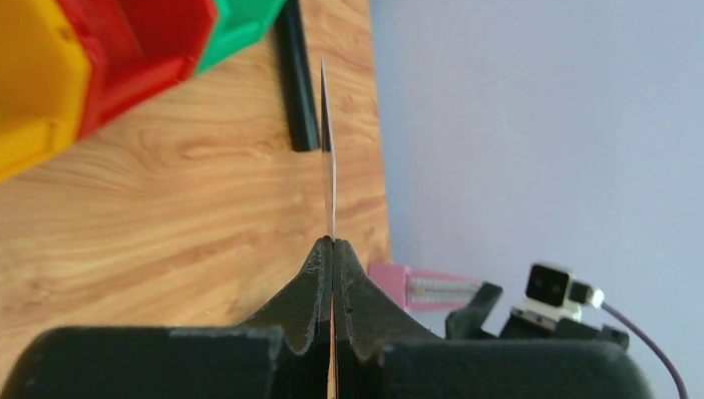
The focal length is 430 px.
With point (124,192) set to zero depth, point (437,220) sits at fifty-nine centimetres.
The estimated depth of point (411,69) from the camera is eighty-eight centimetres.
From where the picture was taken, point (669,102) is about seventy-three centimetres away.
